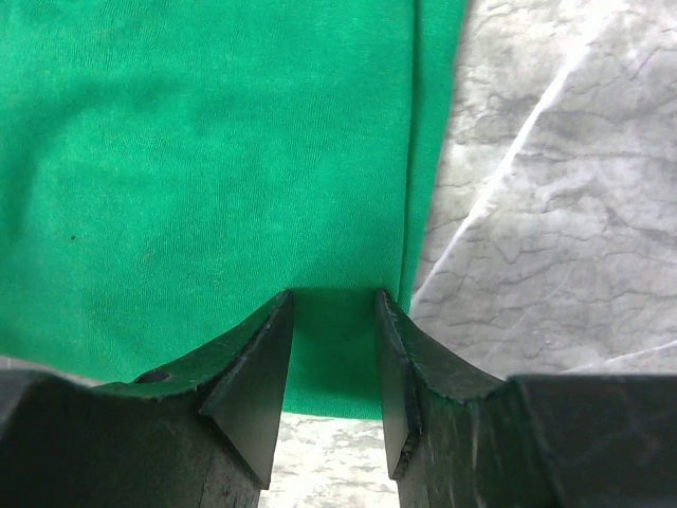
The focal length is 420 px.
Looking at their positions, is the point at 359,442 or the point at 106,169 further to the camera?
the point at 359,442

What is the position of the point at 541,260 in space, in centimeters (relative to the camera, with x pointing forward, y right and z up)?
(13.6, 6.4, -0.3)

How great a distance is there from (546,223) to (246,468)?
11.0 centimetres

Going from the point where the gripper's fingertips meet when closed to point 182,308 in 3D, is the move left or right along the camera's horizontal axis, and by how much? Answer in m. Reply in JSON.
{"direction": "left", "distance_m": 0.059}

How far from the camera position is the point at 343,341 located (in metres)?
0.157

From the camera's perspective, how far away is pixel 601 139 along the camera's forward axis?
120 millimetres

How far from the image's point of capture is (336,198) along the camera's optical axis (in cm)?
13.8

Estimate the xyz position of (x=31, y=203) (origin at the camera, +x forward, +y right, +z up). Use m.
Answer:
(0.163, -0.125, 0.019)

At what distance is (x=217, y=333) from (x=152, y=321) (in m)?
0.028

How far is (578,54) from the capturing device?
0.375 feet

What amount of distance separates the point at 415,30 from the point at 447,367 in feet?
0.310

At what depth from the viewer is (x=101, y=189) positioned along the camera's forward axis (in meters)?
0.155

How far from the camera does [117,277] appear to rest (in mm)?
164

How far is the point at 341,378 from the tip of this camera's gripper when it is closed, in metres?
0.033

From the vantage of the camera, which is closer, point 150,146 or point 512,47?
point 512,47

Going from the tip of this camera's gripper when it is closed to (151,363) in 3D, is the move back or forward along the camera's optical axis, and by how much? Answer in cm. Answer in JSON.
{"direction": "forward", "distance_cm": 2.4}

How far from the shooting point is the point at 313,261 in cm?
14.6

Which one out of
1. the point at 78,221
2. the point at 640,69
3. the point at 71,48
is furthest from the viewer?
the point at 78,221

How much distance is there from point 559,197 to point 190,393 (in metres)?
0.117

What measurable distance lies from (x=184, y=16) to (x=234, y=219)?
0.215 feet

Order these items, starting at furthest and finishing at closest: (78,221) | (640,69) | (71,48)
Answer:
(78,221) > (71,48) > (640,69)

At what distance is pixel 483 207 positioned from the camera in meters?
0.134

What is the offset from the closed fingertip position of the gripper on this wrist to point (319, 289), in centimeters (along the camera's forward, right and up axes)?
(0.1, -0.4, 0.5)

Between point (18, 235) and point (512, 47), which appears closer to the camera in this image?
point (512, 47)

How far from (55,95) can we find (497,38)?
0.148m

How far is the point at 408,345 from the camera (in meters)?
0.095

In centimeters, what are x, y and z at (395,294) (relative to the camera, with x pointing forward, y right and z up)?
(14.6, 1.7, -1.5)
